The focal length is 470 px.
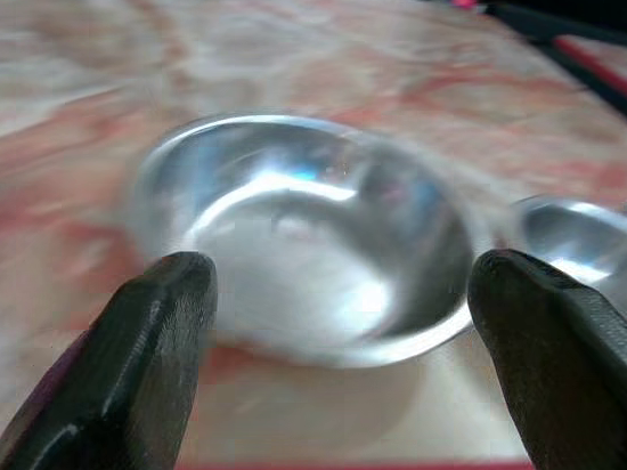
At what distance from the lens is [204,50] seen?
1.491 ft

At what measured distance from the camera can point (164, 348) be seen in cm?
6.8

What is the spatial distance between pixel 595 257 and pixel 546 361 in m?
0.252

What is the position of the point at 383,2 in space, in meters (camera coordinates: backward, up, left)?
(-0.810, 0.405, -0.123)

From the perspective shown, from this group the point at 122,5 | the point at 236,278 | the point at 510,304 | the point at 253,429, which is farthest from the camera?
the point at 122,5

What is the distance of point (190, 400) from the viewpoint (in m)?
0.085

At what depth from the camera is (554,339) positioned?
0.233 ft

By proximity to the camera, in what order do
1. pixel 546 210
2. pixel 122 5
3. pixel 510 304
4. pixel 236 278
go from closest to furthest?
pixel 510 304 < pixel 236 278 < pixel 546 210 < pixel 122 5

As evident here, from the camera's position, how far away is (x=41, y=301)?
20.2 centimetres

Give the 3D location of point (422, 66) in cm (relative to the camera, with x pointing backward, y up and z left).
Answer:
(-57.1, 20.6, -13.4)

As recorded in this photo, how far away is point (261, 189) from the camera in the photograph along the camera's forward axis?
0.913 ft

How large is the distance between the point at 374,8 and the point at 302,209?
0.611m

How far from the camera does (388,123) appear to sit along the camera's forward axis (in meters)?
0.420

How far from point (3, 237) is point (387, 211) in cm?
20.2

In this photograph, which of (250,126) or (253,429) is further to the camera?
(250,126)

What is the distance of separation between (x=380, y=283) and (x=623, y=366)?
0.621 ft

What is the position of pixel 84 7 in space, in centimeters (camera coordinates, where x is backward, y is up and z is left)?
(-47.7, 23.5, 23.6)

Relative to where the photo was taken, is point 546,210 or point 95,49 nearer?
point 546,210

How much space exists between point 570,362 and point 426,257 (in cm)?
18.4

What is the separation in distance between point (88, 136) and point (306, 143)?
0.146 meters

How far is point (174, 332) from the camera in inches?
2.84

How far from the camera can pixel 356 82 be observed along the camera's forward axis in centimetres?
47.8

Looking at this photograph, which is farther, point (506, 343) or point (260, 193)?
point (260, 193)
